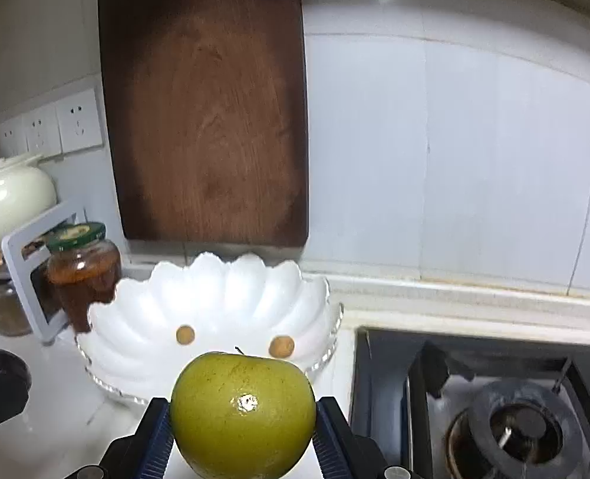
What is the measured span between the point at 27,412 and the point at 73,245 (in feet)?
0.676

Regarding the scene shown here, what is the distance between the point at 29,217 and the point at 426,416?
1.767ft

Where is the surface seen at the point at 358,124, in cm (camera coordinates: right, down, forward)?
(7.8, -14.0, 42.1)

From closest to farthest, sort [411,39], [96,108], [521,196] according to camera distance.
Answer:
[411,39] < [521,196] < [96,108]

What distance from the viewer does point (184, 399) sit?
98mm

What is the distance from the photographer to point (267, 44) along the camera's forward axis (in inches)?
14.70

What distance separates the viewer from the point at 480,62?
0.362 meters

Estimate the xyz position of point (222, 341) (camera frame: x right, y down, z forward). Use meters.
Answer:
(-0.085, 0.120, 0.413)

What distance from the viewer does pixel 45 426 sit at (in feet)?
0.901

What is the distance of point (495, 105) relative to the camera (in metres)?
0.378

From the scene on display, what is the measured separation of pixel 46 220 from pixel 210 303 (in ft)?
0.856

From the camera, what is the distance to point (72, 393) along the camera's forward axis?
0.327 meters

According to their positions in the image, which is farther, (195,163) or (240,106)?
(195,163)

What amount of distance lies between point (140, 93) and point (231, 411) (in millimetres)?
440

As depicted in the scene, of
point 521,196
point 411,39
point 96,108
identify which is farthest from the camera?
point 96,108

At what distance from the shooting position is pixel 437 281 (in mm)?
475

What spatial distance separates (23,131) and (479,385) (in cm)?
74.2

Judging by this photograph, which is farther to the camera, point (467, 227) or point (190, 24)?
point (467, 227)

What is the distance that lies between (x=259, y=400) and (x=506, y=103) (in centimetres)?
44.8

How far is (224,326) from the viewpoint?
1.455 feet

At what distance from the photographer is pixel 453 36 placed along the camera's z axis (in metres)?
0.357

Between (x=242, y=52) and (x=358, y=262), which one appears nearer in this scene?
(x=242, y=52)

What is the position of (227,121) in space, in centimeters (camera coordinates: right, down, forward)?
(-7.5, -14.3, 41.4)
